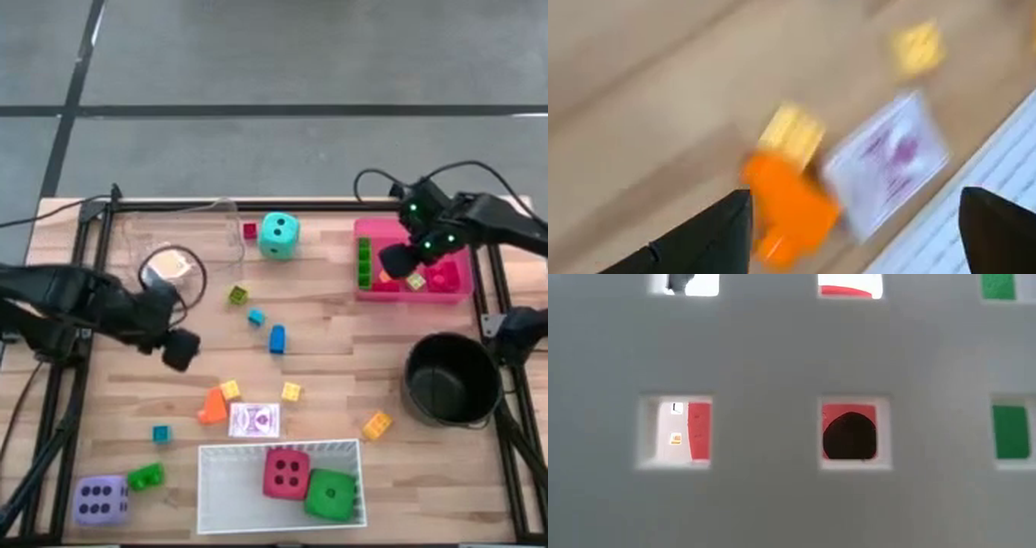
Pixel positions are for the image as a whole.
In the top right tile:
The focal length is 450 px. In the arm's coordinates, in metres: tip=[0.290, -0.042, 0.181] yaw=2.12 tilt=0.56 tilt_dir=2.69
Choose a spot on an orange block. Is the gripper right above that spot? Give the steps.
Orange block: at (786, 206)
Going straight down, the gripper lands at: (692, 143)
Gap right in the image ≈ 0.051 m
Gap up in the image ≈ -0.039 m
Image right, in the arm's axes = (cos(yaw), sin(yaw)) = (cos(2.12), sin(2.12)) = (-0.522, 0.853)
Image up, in the arm's axes = (-sin(yaw), cos(yaw)) = (-0.853, -0.522)
Move = gap right × image right + gap up × image up = 0.051 × (-0.522, 0.853) + (-0.039) × (-0.853, -0.522) = (0.007, 0.064) m
New position = tip + move = (0.290, -0.042) + (0.007, 0.064) = (0.297, 0.022) m
Length of the move = √(0.007² + 0.064²) = 0.064 m
Lined up (within 0.02 m)? 0.064 ≥ 0.02, so no
